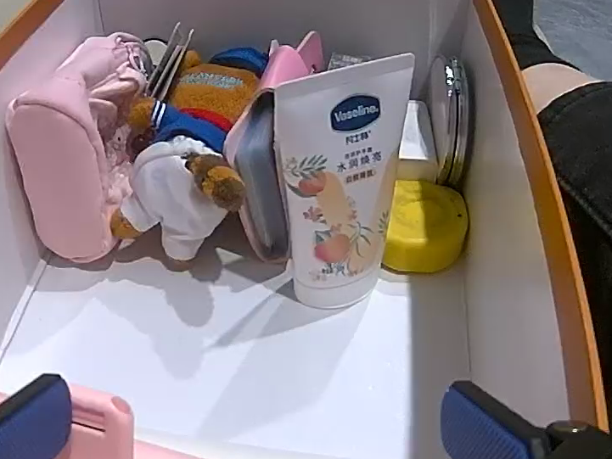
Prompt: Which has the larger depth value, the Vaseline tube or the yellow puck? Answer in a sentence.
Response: I'd go with the yellow puck.

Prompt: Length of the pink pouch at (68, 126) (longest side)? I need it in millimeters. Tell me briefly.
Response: Estimated 109 millimetres.

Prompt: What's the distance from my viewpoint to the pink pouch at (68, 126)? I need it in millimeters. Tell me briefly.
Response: Roughly 277 millimetres.

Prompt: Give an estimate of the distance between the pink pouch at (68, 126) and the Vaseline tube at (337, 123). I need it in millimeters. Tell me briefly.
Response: Close to 119 millimetres.

